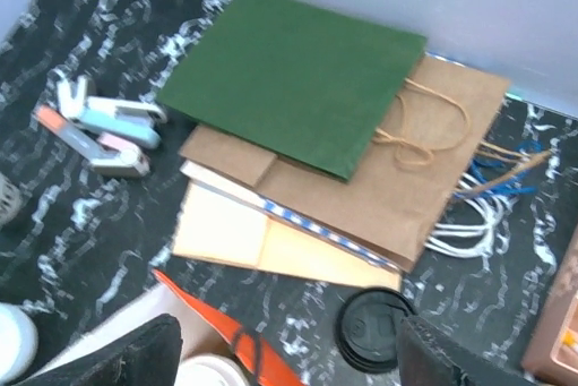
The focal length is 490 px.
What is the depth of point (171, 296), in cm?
30.7
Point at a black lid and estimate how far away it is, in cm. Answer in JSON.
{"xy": [374, 310], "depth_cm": 50.1}
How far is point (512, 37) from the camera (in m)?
0.537
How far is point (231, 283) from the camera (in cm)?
56.5
